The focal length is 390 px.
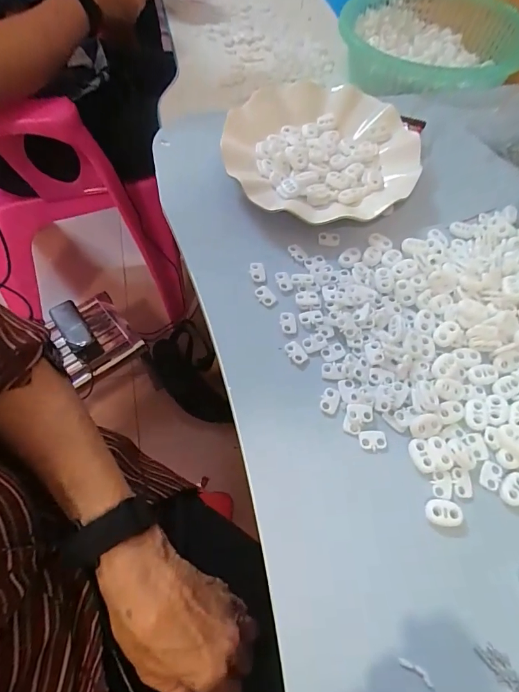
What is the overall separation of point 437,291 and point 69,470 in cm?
30.5

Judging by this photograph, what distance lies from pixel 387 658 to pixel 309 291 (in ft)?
0.777

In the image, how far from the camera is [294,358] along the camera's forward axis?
289 millimetres

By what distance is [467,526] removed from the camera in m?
0.238

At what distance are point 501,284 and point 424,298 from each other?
0.182ft

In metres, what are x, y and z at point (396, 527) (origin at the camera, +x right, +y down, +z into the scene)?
(0.083, 0.110, 0.240)

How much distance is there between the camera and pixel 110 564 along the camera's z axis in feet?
0.840

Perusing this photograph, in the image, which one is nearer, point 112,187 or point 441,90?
point 441,90

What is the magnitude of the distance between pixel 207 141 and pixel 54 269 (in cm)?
114.0

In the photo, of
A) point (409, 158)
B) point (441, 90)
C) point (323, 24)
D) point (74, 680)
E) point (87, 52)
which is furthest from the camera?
point (87, 52)

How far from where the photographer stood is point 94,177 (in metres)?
0.753

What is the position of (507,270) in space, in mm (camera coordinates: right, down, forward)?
(195, -59, 310)

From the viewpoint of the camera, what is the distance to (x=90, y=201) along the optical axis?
81.2 centimetres

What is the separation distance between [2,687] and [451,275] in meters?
0.425

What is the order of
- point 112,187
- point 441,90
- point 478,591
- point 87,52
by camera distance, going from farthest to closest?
point 112,187
point 87,52
point 441,90
point 478,591

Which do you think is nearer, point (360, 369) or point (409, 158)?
point (360, 369)

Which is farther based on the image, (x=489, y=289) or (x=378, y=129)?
(x=378, y=129)

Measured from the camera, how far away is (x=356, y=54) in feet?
1.599

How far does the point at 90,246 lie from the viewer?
1384mm

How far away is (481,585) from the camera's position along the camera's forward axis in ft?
0.737

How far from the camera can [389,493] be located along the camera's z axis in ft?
0.816

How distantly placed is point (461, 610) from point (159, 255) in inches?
36.35

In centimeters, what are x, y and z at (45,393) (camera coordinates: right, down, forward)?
(-15.9, 3.5, 29.3)
